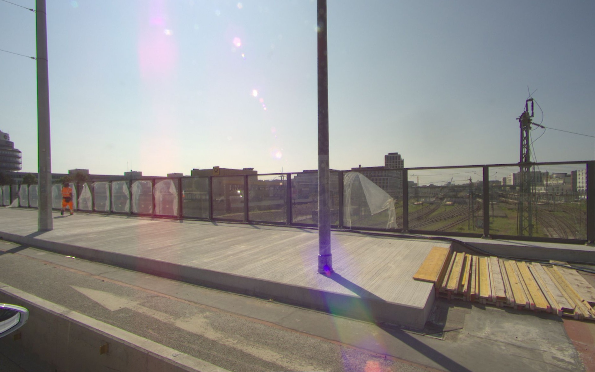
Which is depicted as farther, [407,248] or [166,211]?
[166,211]

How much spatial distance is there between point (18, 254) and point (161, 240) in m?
3.33

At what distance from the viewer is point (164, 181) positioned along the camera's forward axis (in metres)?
14.6

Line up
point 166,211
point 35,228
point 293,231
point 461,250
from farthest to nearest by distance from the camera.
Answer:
point 166,211 → point 35,228 → point 293,231 → point 461,250

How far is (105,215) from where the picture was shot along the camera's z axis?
622 inches

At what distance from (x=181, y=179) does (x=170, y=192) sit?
920mm

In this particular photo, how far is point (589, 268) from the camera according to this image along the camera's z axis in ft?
19.7

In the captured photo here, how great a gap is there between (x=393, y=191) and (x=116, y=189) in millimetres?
15368

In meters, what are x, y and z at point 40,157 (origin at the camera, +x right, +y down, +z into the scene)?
(-9.18, -1.18, 10.85)

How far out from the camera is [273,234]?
899 cm

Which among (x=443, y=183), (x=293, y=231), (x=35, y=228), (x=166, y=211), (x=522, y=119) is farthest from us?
(x=522, y=119)

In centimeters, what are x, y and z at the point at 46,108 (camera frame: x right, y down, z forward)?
(-901, -288, 1092)

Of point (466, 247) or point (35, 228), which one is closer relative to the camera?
point (466, 247)

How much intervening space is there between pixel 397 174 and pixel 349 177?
1482mm

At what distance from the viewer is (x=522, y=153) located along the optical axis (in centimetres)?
1642

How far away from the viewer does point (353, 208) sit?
964 centimetres

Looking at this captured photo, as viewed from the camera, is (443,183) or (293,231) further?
(293,231)

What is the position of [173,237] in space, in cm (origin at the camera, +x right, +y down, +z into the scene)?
(-358, 127, 872)

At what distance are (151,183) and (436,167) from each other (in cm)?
1296

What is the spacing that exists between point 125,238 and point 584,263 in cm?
1107

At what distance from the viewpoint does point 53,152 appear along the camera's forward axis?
1114 cm

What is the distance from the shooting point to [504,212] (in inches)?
299

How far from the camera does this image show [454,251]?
7405 millimetres
